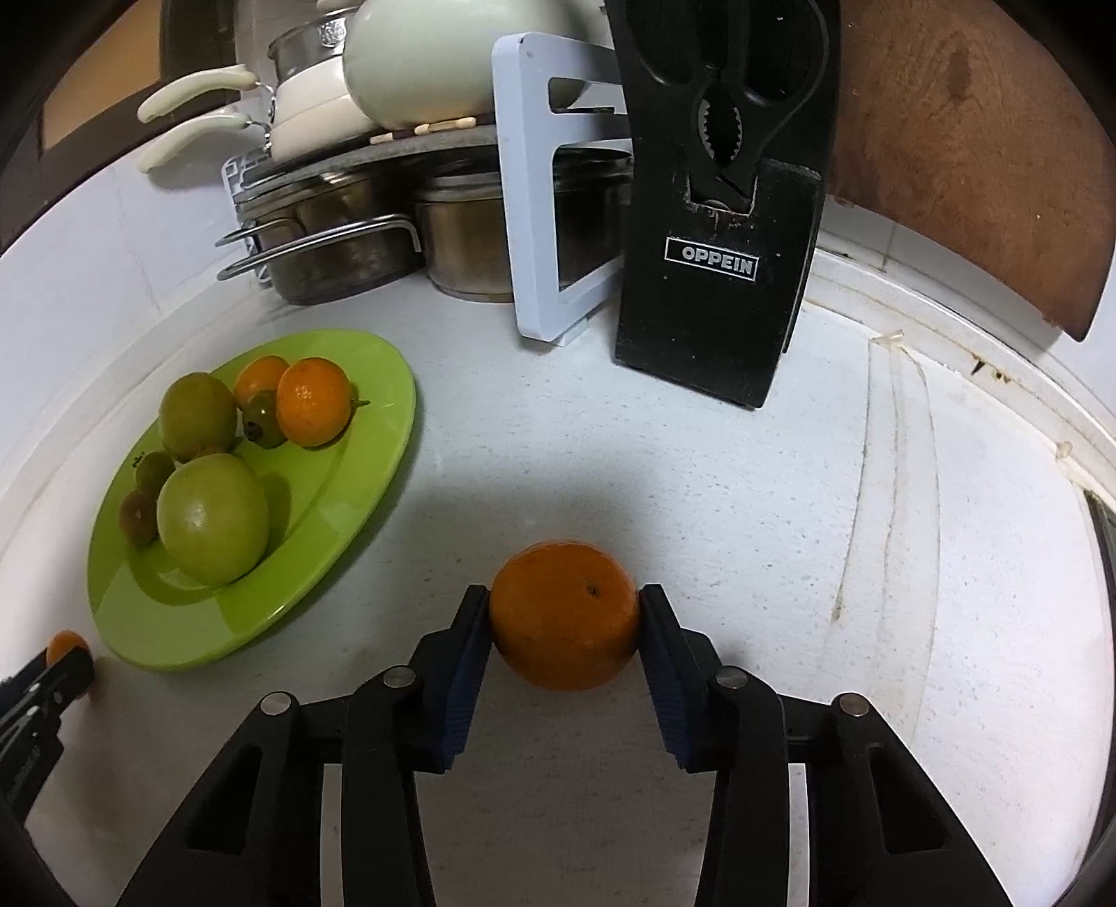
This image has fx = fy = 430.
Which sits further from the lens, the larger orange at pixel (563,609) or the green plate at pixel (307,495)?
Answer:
green plate
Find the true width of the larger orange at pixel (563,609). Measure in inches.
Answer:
1.5
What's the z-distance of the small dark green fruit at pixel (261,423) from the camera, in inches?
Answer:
6.6
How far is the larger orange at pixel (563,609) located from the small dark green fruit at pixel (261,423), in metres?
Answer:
0.170
